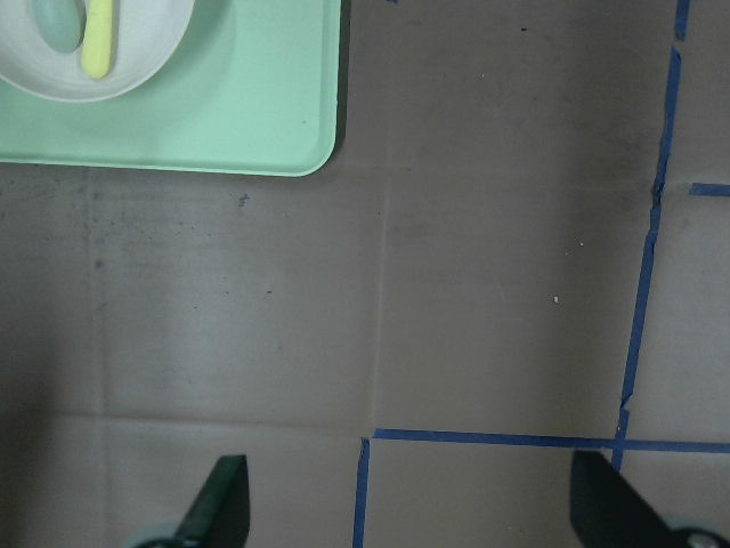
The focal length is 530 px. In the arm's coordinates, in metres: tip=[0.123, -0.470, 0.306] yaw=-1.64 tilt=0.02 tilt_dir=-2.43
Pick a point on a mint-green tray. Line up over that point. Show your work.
Mint-green tray: pixel (242, 102)
Where the gripper would land: (379, 300)
Error right in the image ≈ -0.110 m
Error up in the image ≈ 0.169 m
Image right, in the arm's axes = (cos(yaw), sin(yaw)) = (cos(-1.64), sin(-1.64)) = (-0.069, -0.998)
Image up, in the arm's axes = (-sin(yaw), cos(yaw)) = (0.998, -0.069)
Move = error right × image right + error up × image up = -0.110 × (-0.069, -0.998) + 0.169 × (0.998, -0.069) = (0.176, 0.098) m
New position = tip + move = (0.123, -0.470) + (0.176, 0.098) = (0.299, -0.372) m
Length of the move = √(0.176² + 0.098²) = 0.201 m
Lined up before moving (within 0.02 m)? 0.201 ≥ 0.02, so no
